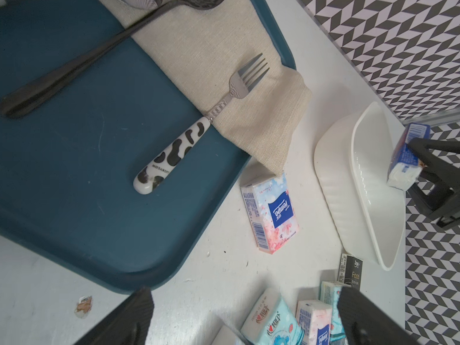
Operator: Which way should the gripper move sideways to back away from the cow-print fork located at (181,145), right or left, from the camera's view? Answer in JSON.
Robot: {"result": "right"}
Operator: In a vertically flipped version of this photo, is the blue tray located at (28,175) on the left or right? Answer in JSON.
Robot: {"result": "left"}
